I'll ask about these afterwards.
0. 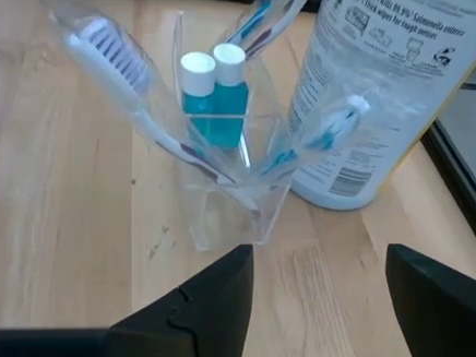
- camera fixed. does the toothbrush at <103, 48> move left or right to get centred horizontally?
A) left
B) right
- B
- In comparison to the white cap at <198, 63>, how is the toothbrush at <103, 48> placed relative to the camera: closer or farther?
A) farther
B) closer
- B
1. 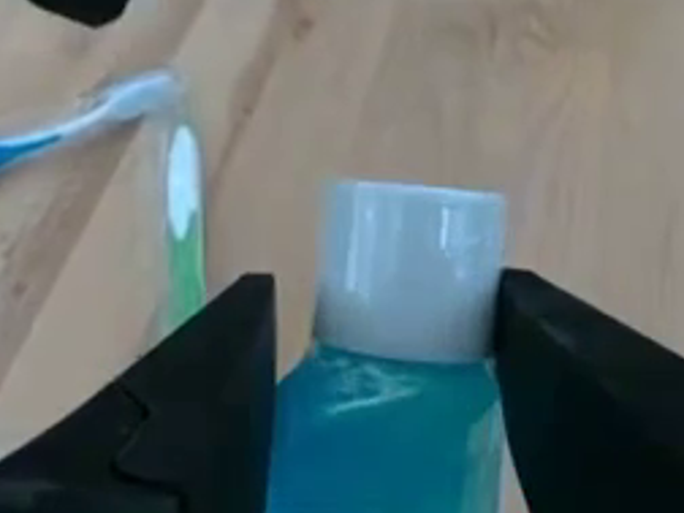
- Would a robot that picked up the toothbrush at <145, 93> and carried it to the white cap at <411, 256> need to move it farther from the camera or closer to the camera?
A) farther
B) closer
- B
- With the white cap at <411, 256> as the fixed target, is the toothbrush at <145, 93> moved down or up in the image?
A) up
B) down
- B
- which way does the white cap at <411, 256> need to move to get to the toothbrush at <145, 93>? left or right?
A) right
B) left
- B
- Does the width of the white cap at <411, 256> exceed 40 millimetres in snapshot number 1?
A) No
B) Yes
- A
